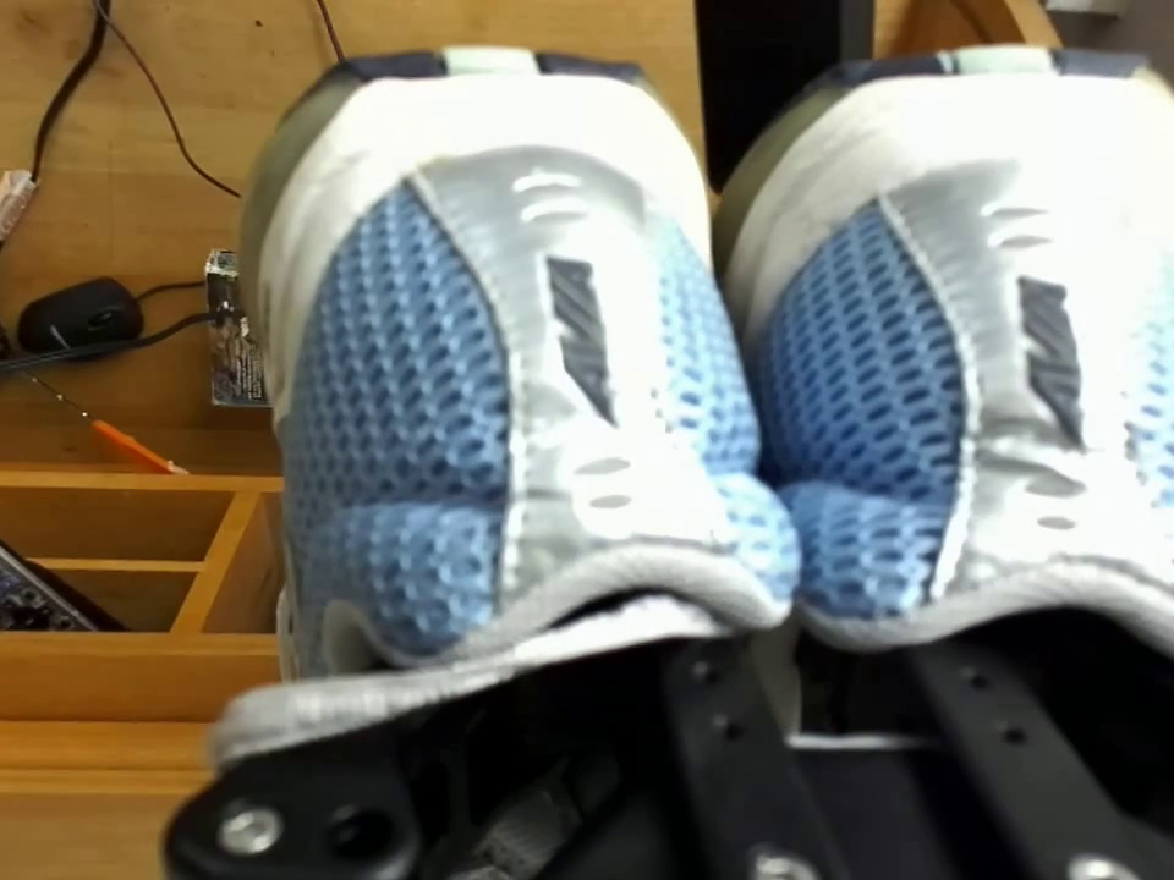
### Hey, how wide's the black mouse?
47 mm

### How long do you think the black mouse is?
97 mm

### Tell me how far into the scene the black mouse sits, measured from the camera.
707 mm

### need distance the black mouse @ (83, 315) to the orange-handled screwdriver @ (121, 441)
131 mm

